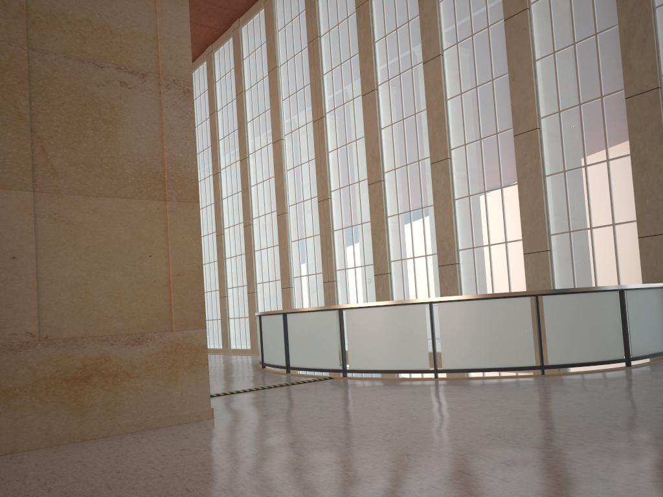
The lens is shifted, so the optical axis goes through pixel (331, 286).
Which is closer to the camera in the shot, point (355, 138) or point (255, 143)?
point (355, 138)

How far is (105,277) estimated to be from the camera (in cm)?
846

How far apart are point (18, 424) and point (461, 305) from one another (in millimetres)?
8459

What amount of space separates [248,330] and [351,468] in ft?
81.4

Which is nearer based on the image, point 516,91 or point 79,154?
point 79,154

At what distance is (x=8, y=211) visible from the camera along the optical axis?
7734 millimetres

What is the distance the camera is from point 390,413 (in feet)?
28.2

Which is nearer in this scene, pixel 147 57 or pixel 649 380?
pixel 147 57

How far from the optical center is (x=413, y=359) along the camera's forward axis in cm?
1267

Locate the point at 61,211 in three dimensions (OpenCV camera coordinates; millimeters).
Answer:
(-3846, -1067, 8171)

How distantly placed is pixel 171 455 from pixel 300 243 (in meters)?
19.7

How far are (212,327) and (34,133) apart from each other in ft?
85.9

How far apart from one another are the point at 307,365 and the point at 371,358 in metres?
2.23

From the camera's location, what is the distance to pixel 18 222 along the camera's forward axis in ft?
25.6

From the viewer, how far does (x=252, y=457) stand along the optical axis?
21.2ft

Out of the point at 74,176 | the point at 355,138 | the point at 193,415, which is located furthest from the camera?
the point at 355,138

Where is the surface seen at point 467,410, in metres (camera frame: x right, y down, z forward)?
(2.00, 1.84, 8.46)

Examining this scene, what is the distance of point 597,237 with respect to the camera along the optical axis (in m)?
15.1

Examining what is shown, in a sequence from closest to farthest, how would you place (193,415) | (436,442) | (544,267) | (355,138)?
(436,442) → (193,415) → (544,267) → (355,138)

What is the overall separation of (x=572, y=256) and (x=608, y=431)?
1002cm

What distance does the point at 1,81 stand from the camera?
7.81m

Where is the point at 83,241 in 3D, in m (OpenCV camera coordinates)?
(-3.60, -0.65, 8.32)

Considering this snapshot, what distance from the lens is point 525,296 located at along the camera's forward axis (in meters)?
11.9
